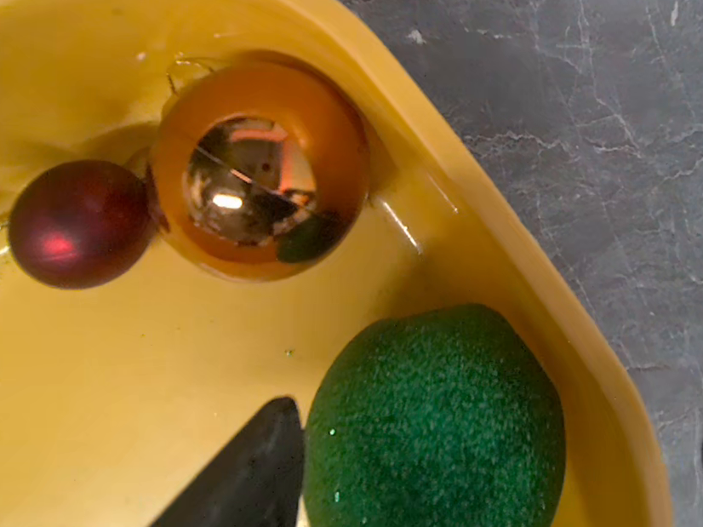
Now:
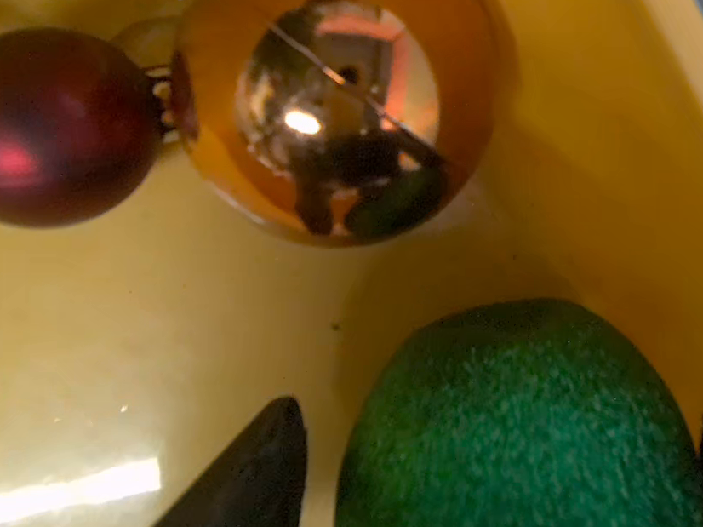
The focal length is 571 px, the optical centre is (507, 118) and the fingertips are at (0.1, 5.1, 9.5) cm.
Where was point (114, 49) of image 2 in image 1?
[121, 168]
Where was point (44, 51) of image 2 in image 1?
[75, 175]
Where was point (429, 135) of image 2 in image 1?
[311, 200]
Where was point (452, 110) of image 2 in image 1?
[323, 182]
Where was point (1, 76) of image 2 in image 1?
[50, 193]
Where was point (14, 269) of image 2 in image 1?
[65, 323]
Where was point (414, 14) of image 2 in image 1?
[288, 123]
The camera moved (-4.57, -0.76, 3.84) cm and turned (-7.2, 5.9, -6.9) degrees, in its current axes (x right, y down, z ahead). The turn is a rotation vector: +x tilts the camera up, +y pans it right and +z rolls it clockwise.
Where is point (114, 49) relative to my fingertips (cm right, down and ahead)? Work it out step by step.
In image 1: (121, 168)
Lens distortion: small
With the camera's turn undone = (121, 168) rotated by (7.2, -5.9, 6.9) degrees = (29, 43)
Parallax in x = 29 - 114 = -85 px
Pixels from centre = 29 - 507 = -478 px
Depth = (focal length * move right - pixels from centre * move ahead) / parallax = (571 * (-4.57) - (-478) * 3.84) / (-85) = (-2609.47 - (-1835.52)) / (-85) = -773.95 / (-85) = 9.1 cm
Right of the camera = (x - centre x) * depth / focal length = (114 - 507) * 9.1 / 571 = -6.3 cm
Down from the camera = (y - centre y) * depth / focal length = (49 - 118) * 9.1 / 571 = -1.1 cm
Offset = (right, down, depth) - fingertips = (-6.3, -1.1, 9.1) - (0.1, 5.1, 9.5) = (-6.4, -6.2, -0.4) cm
Between the fingers? no
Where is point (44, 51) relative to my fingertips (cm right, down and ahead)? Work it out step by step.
In image 1: (75, 175)
Lens distortion: small
With the camera's turn undone = (75, 175) rotated by (7.2, -5.9, 6.9) degrees = (-26, 44)
Parallax in x = -26 - 44 = -70 px
Pixels from centre = -26 - 507 = -533 px
Depth = (focal length * move right - pixels from centre * move ahead) / parallax = (571 * (-4.57) - (-533) * 3.84) / (-70) = (-2609.47 - (-2046.72)) / (-70) = -562.75 / (-70) = 8.0 cm
Right of the camera = (x - centre x) * depth / focal length = (44 - 507) * 8.0 / 571 = -6.5 cm
Down from the camera = (y - centre y) * depth / focal length = (51 - 118) * 8.0 / 571 = -0.9 cm
Offset = (right, down, depth) - fingertips = (-6.5, -0.9, 8.0) - (0.1, 5.1, 9.5) = (-6.6, -6.0, -1.5) cm
Between the fingers? no
